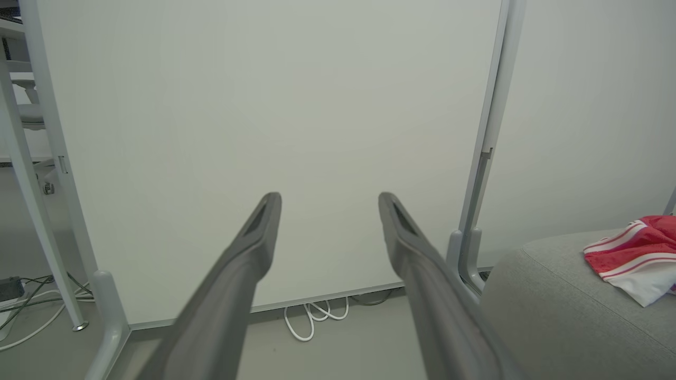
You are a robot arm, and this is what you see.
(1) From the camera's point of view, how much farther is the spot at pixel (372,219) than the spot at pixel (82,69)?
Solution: Roughly 25.9 cm
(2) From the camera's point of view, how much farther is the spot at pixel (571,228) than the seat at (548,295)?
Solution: Roughly 50.3 cm
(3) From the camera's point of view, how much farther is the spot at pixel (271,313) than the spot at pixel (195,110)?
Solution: Roughly 26.0 cm
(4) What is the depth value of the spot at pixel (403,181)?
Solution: Roughly 70.2 cm
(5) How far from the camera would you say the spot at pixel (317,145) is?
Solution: Roughly 61.1 cm
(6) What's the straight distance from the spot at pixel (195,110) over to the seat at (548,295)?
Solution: Roughly 76.7 cm
